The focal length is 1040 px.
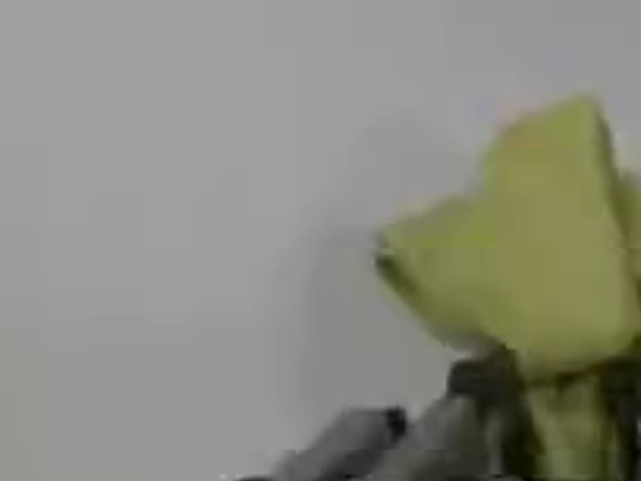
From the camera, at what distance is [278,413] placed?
21.9 cm

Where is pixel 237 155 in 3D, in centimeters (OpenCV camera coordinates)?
(-2.0, -2.3, 27.7)

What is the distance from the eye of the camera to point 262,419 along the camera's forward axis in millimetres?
218

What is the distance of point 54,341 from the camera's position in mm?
228

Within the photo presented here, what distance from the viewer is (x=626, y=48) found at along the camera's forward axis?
1.130ft

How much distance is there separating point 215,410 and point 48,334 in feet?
0.13

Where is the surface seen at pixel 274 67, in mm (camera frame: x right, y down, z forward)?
(-12, -51, 308)

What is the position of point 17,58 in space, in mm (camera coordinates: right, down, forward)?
(-81, -51, 297)

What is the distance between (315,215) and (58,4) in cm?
11.4

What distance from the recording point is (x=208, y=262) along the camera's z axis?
249 millimetres

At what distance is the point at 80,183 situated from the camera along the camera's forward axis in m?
0.26

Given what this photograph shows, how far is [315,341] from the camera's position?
23.4cm

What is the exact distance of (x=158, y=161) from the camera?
0.27 metres

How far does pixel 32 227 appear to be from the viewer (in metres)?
0.25

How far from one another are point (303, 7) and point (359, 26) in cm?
2.0
